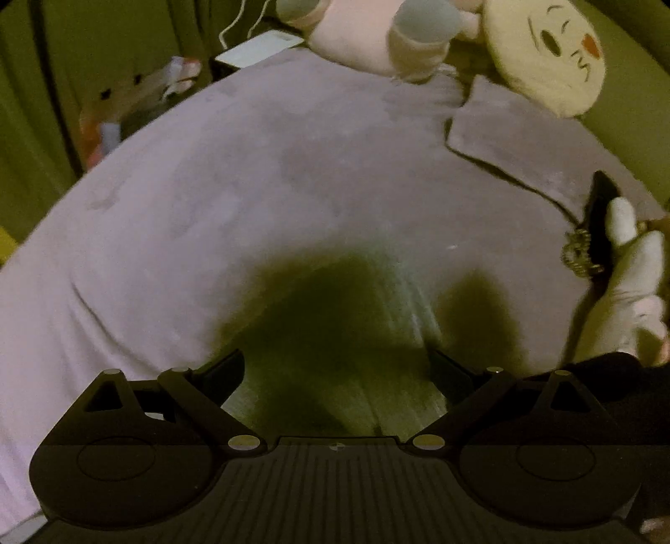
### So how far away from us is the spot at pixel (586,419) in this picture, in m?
Roughly 0.06m.

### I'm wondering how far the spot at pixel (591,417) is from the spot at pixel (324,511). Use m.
Roughly 0.07m.

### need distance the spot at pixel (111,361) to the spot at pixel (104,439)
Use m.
Roughly 0.23m.

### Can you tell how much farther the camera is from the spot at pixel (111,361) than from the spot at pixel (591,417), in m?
Roughly 0.16m.

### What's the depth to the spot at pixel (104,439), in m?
Roughly 0.05m.

